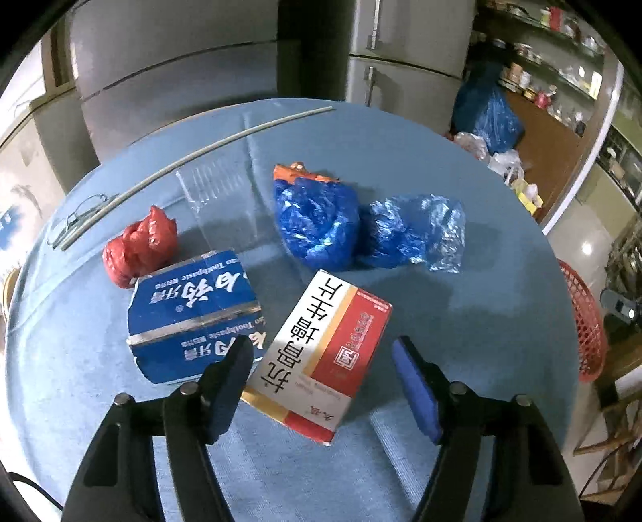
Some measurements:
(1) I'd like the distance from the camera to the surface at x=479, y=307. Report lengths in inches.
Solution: 7.3
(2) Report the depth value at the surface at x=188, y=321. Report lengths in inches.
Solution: 5.1
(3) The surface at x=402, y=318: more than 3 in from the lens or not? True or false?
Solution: True.
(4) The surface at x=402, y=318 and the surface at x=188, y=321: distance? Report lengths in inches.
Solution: 5.8
